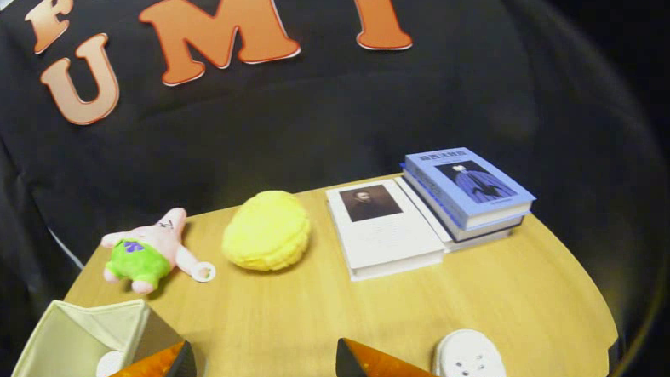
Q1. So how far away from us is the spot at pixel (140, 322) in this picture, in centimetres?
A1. Its depth is about 19.7 cm.

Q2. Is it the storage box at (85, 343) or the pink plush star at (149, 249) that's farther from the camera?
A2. The pink plush star, by depth.

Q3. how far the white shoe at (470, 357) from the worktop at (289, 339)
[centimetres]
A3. It's about 23.8 cm.

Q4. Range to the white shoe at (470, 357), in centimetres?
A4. I'd estimate 23.1 cm.

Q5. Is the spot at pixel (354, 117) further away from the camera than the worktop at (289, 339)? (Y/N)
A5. Y

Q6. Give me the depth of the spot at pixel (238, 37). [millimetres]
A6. Somewhere near 579 mm.

